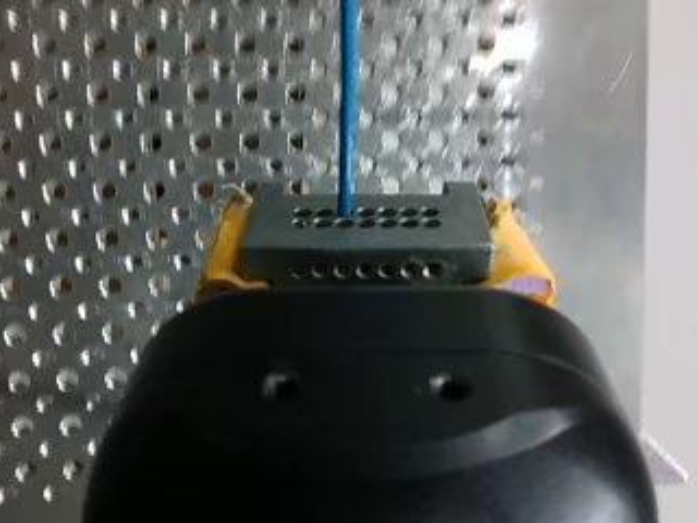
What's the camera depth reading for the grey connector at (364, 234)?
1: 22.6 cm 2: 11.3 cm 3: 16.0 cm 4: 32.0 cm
2: 11.3 cm
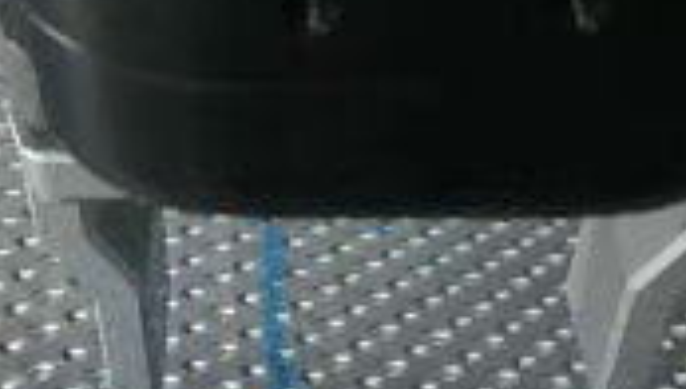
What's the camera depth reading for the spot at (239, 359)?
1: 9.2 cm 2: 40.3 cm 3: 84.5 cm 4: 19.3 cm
2: 40.3 cm
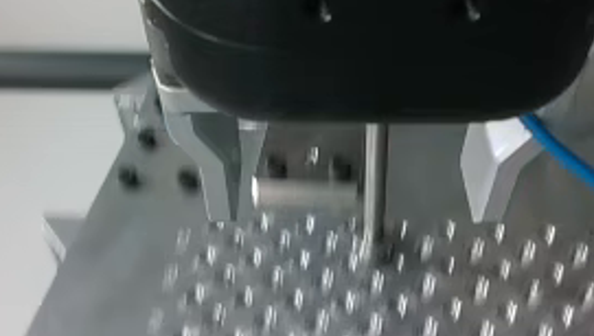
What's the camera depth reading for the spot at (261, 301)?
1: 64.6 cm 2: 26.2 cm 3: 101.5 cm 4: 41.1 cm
2: 26.2 cm
